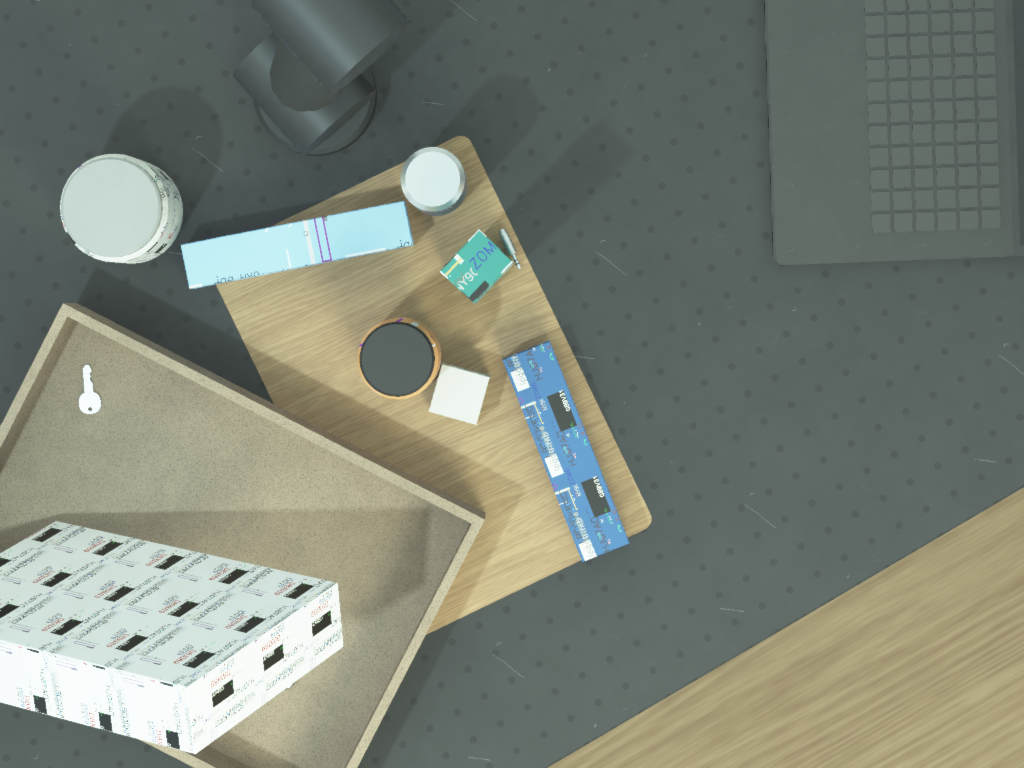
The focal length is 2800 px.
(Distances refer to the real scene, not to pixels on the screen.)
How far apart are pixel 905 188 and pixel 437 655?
1.885 feet

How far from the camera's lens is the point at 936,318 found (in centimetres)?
243.5

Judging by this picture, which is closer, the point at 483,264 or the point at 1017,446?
the point at 483,264

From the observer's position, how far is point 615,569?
2442mm

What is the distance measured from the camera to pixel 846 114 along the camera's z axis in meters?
2.42

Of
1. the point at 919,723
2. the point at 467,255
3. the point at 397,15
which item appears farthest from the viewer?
the point at 919,723

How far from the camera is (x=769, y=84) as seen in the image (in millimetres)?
2417

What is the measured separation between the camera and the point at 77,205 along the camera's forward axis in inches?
90.63

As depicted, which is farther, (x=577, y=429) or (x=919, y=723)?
(x=919, y=723)

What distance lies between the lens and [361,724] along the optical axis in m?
2.44

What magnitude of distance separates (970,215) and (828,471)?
0.25 metres

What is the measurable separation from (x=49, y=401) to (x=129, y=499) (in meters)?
0.11

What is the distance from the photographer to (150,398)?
2434 millimetres

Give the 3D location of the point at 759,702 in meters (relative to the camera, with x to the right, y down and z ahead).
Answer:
(0.272, 0.350, 3.073)

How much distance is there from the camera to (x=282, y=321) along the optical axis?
7.988 feet

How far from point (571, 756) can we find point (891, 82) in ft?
3.20

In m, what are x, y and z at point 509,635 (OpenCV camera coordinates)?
(-0.002, 0.220, 2.443)
